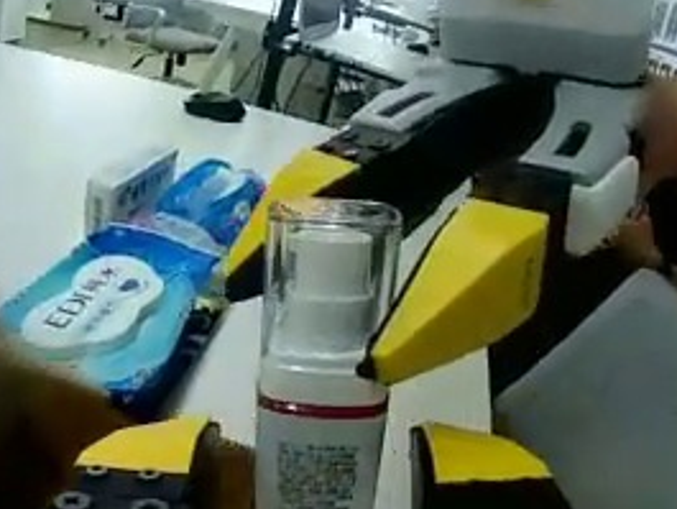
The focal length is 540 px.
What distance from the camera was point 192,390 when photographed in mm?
340

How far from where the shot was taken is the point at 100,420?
214 mm

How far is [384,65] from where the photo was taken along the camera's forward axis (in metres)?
1.01

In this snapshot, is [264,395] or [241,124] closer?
[264,395]

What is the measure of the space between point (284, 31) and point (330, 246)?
104.6 centimetres

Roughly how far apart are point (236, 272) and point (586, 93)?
0.405 ft

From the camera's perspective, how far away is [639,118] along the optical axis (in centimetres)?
14.6

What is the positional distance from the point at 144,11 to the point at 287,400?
304.6 cm

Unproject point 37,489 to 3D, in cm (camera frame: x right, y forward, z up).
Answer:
(-15.5, 23.4, -13.0)

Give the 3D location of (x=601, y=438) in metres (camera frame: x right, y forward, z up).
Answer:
(0.167, 0.304, -0.123)

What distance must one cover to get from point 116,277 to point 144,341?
6.5 centimetres

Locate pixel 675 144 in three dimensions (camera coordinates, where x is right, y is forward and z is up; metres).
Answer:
(0.151, 0.203, 0.043)

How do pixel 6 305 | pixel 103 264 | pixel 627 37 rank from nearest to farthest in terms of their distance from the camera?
pixel 627 37, pixel 6 305, pixel 103 264

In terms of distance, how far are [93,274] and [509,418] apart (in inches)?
12.61

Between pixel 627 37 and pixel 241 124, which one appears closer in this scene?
pixel 627 37

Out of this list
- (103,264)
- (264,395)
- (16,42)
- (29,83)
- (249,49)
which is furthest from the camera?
(16,42)

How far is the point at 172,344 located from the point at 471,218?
24.6cm

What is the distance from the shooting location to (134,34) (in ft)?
8.87

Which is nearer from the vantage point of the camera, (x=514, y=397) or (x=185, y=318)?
(x=185, y=318)

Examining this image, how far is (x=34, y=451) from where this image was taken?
0.765 ft

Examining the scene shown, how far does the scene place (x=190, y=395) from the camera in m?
0.34

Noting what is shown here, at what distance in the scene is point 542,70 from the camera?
0.549 ft

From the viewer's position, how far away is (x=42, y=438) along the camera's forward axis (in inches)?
9.08
